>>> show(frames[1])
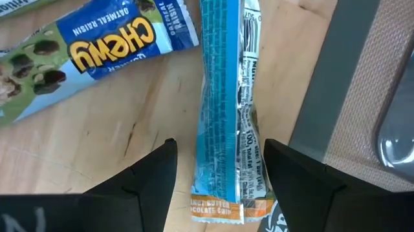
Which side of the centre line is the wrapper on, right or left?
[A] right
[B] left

[B]

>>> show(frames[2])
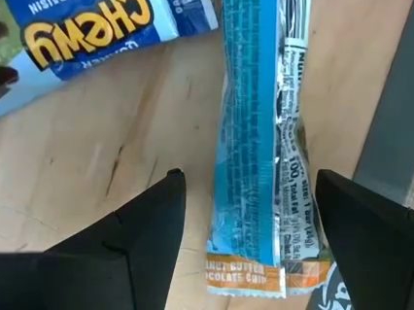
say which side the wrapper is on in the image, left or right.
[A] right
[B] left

[B]

